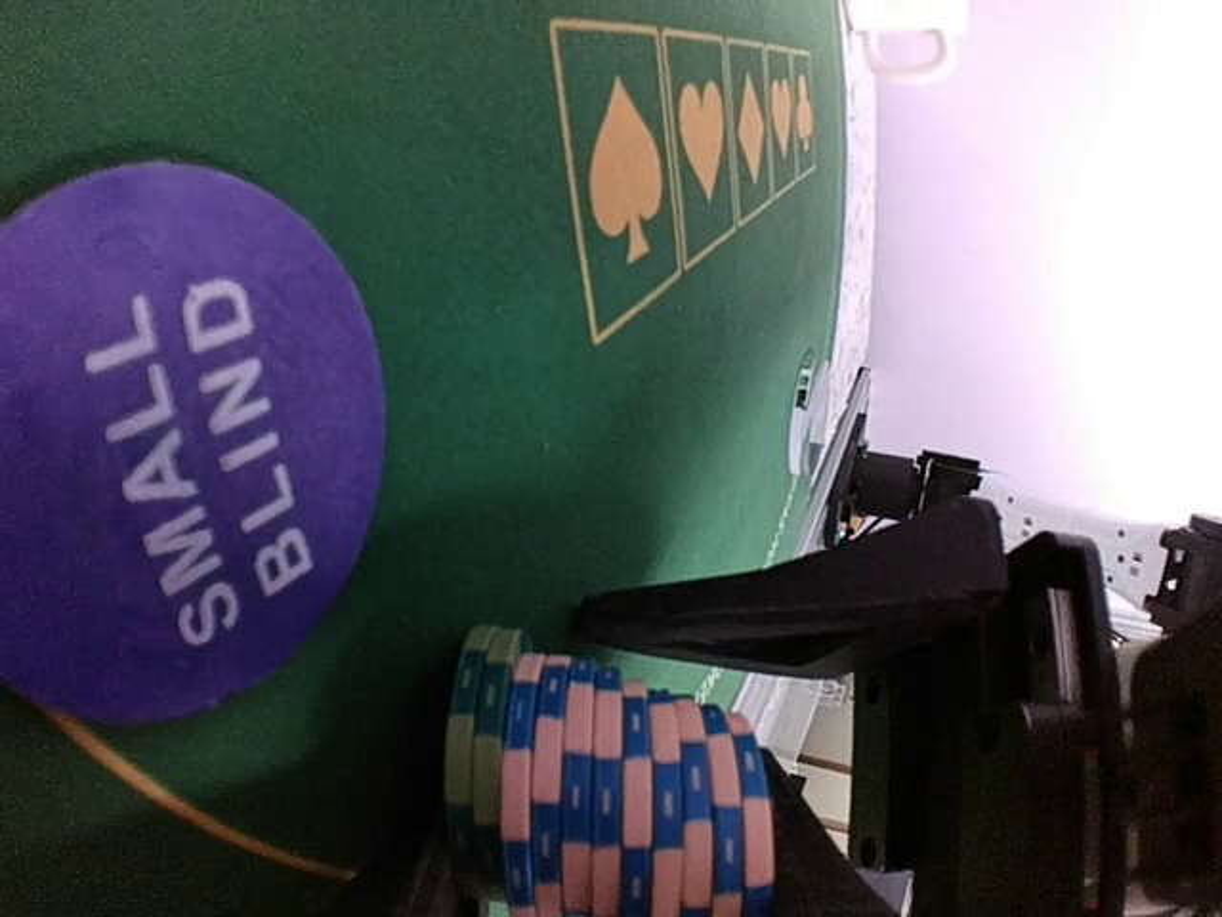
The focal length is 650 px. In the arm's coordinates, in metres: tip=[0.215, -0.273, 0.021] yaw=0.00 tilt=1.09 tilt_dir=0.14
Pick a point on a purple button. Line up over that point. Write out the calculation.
Purple button: at (193, 402)
Where the gripper would land: (500, 735)
Offset right in the picture ≈ -0.041 m
Offset up in the picture ≈ 0.068 m
Picture right, in the arm's axes = (cos(yaw), sin(yaw)) = (cos(0.00), sin(0.00)) = (1.000, 0.000)
Picture up, in the arm's axes = (-sin(yaw), cos(yaw)) = (0.000, 1.000)
Move = offset right × picture right + offset up × picture up = -0.041 × (1.000, 0.000) + 0.068 × (0.000, 1.000) = (-0.041, 0.068) m
Target = tip + move = (0.215, -0.273) + (-0.041, 0.068) = (0.174, -0.205) m
Length of the move = √((-0.041)² + 0.068²) = 0.079 m
Lined up before the move (within 0.02 m)? 0.079 ≥ 0.02, so no
